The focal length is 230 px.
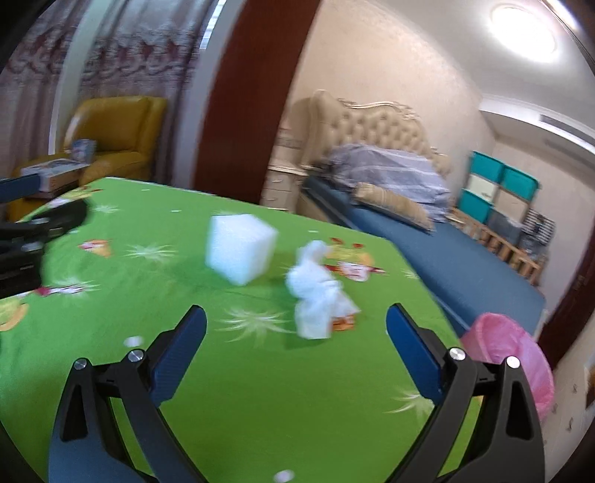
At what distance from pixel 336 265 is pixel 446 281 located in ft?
2.15

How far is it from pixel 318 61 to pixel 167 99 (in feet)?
4.38

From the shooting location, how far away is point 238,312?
224mm

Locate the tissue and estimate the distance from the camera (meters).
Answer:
(316, 294), 0.243 meters

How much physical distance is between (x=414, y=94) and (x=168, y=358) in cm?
291.5

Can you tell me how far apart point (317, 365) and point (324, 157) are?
1.94m

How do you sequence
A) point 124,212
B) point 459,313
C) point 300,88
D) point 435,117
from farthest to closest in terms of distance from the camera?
point 435,117
point 300,88
point 459,313
point 124,212

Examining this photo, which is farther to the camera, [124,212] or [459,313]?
[459,313]

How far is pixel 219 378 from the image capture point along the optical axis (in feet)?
0.50

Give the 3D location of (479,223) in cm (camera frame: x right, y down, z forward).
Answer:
(258.8, -29.9, 247.4)

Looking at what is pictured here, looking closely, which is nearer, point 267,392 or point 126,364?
point 126,364

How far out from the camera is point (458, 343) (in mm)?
250

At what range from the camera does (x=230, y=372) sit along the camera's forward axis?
0.16 metres

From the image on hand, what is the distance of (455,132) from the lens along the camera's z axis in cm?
232.8

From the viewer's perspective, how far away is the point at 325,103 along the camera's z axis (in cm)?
167.9

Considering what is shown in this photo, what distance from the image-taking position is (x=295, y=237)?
0.42 meters

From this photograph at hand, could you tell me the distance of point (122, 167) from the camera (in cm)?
83.7

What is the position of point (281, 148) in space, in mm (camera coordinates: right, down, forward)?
(-130, -849, 1902)
